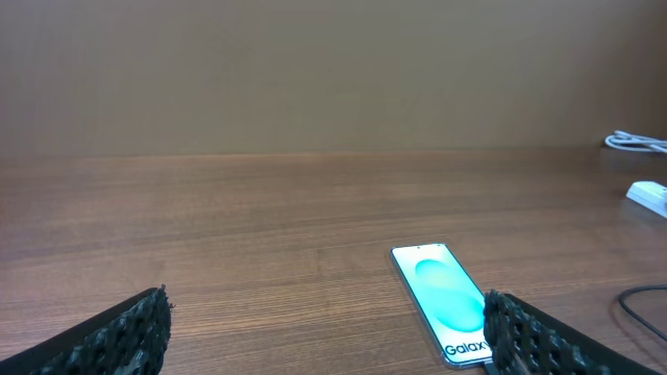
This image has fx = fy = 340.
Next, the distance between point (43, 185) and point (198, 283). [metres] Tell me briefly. Straight-line distance, point (43, 185) to point (198, 283): 0.325 metres.
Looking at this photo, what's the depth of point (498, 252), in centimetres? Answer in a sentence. Point (498, 252) is at a depth of 40.4 centimetres.
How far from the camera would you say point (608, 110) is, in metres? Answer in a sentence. In camera coordinates, point (608, 110) has a depth of 0.725 metres.
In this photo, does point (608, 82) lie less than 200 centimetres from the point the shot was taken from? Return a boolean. true
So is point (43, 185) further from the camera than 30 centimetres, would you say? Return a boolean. true
